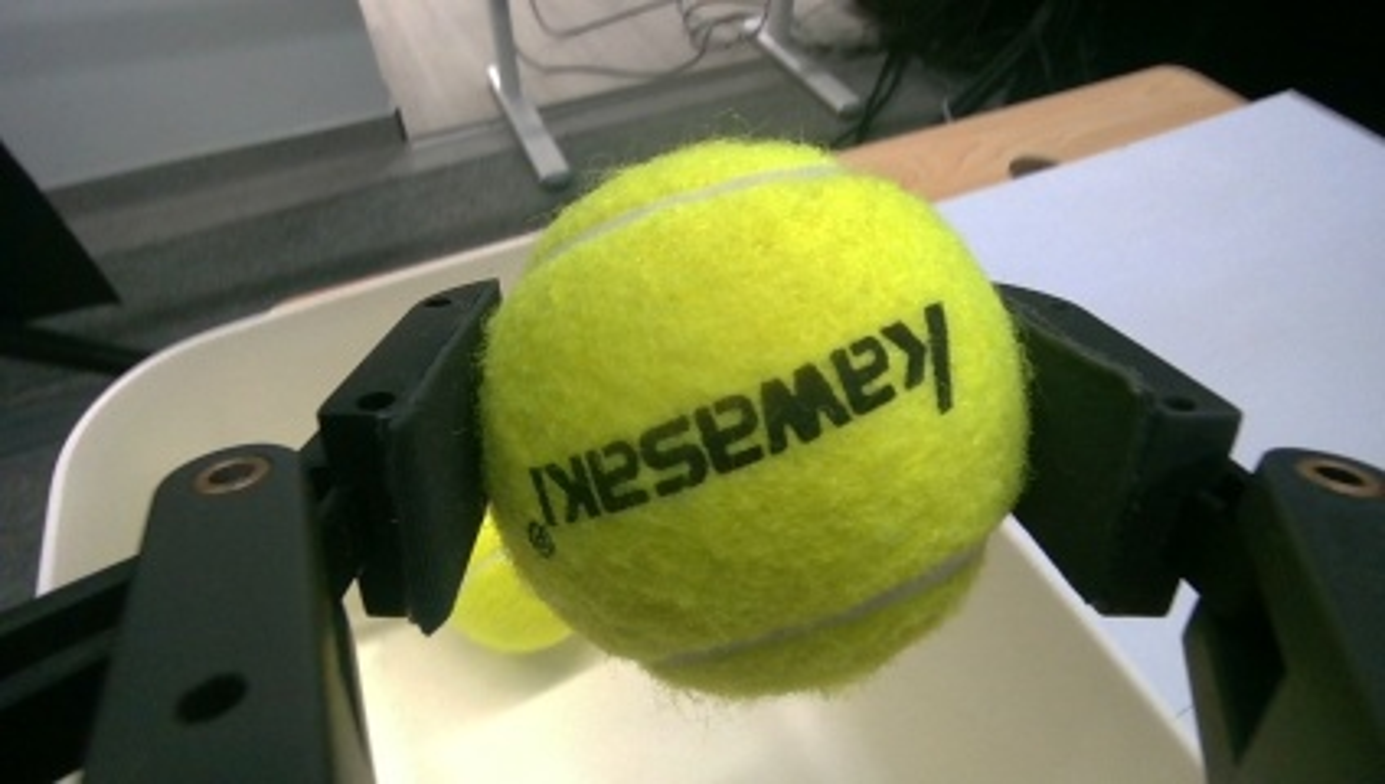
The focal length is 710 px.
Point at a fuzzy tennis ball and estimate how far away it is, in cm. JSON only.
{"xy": [756, 419], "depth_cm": 5.7}
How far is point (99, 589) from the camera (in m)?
0.06
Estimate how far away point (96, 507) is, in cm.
16.9
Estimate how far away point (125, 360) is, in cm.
111.0
